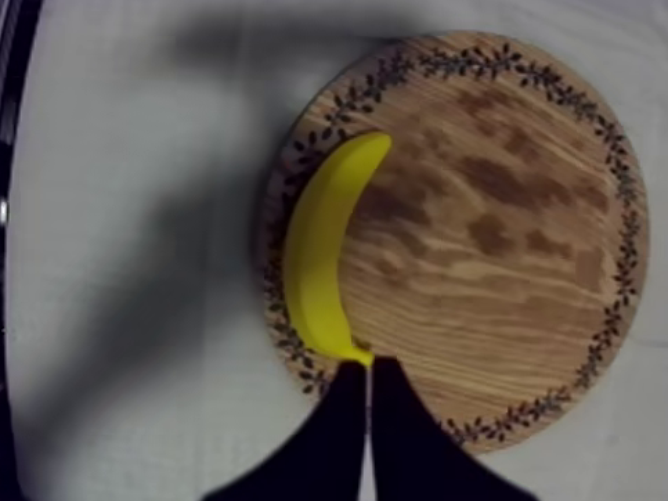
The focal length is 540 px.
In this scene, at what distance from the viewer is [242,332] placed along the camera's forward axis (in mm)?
343

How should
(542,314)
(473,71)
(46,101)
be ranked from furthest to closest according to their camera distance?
(542,314)
(473,71)
(46,101)

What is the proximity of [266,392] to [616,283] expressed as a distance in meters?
0.27

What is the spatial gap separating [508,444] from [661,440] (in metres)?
0.19

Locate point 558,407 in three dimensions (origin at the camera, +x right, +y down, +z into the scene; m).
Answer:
(0.172, 0.123, 0.378)

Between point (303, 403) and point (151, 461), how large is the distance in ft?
0.39

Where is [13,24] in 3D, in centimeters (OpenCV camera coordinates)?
(-21.7, -14.8, 28.9)

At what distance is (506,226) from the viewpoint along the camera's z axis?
362mm

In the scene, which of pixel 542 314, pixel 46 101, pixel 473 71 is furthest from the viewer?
pixel 542 314

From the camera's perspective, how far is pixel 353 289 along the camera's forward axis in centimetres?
34.9

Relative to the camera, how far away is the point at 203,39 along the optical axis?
0.31 metres

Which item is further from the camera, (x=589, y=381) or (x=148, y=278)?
(x=589, y=381)

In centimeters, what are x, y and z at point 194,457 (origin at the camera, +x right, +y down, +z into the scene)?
(-10.1, 14.4, 35.1)

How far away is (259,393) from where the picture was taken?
13.82 inches

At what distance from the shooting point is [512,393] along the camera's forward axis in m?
0.37

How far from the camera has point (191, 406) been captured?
0.34 metres

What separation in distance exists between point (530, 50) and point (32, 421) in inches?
17.32

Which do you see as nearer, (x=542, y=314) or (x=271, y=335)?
(x=271, y=335)

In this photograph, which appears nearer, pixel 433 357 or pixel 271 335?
pixel 271 335

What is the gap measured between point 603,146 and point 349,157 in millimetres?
200

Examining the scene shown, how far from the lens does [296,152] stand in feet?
1.06

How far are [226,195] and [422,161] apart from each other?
128mm

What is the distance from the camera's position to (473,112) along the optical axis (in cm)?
34.6
